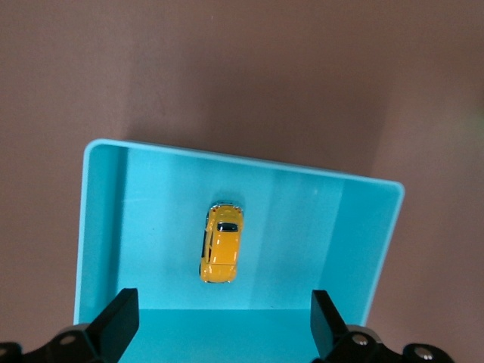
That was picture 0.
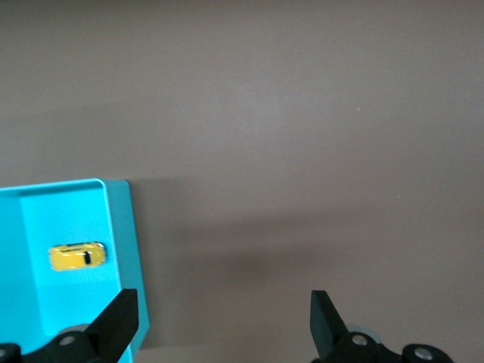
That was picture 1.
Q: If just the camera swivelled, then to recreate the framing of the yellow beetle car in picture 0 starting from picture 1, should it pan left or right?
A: left
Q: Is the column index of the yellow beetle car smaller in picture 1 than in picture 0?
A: yes
